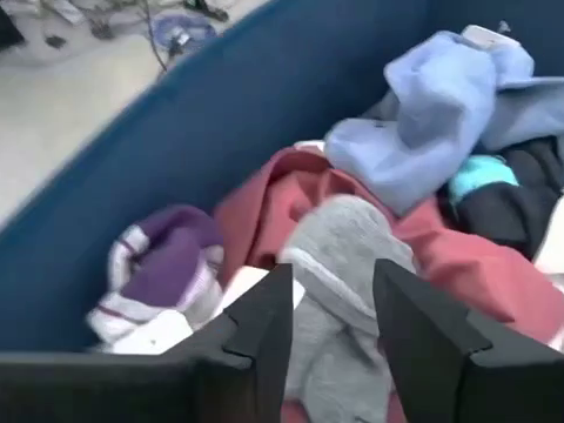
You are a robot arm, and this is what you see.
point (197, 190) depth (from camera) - 8.5 inches
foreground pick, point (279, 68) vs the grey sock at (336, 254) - the grey sock at (336, 254)
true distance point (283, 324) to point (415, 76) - 6.7 inches
